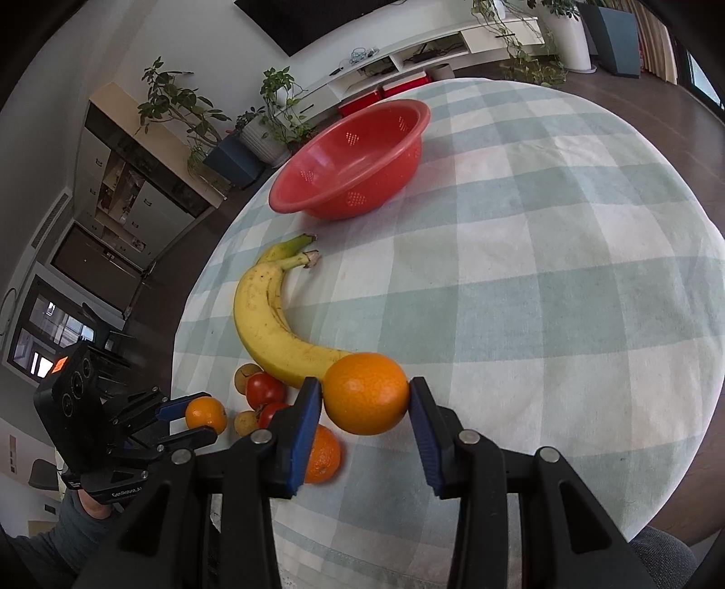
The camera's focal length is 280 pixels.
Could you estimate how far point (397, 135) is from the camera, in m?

Roughly 0.288 meters

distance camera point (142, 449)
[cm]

Roughly 14.6 centimeters

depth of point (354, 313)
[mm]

Roughly 212 millimeters

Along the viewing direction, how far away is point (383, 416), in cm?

Roughly 9.8 centimeters

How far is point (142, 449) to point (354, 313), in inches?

Roughly 8.2 inches

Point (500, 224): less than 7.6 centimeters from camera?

No

